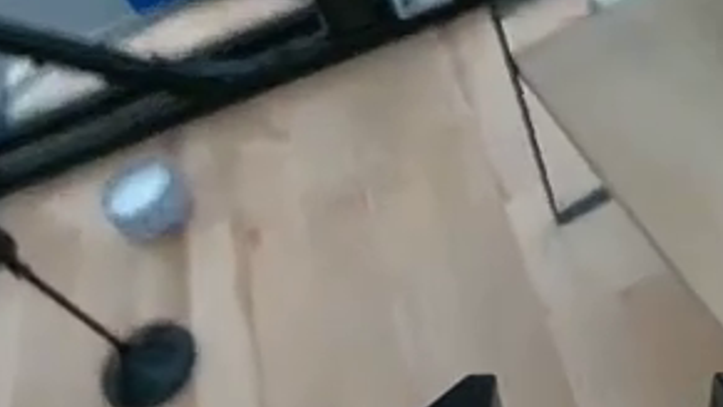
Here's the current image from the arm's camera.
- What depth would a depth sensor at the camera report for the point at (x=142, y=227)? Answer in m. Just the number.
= 0.645
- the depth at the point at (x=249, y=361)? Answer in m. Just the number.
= 0.555
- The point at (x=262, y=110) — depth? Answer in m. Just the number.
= 0.714
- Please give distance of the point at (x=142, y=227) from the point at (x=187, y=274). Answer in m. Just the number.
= 0.052
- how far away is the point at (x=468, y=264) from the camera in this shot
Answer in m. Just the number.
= 0.533
